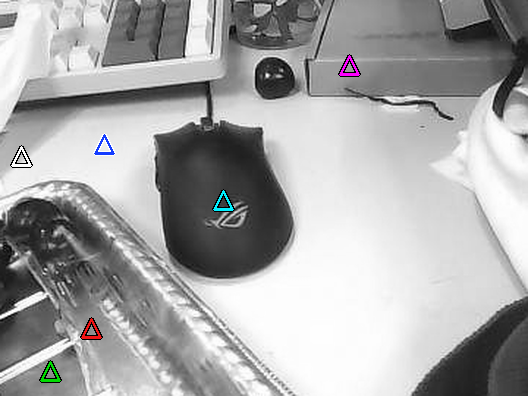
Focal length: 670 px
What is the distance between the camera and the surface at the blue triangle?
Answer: ~17.0 in.
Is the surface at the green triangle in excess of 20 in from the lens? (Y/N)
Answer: N.
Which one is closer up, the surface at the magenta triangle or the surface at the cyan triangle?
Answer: The surface at the cyan triangle.
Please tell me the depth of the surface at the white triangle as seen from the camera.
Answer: ~16.9 in.
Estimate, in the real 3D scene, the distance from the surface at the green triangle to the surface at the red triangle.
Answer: ~1.0 in.
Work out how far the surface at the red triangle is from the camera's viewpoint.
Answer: ~11.5 in.
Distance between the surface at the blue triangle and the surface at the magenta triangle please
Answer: ~6.7 in.
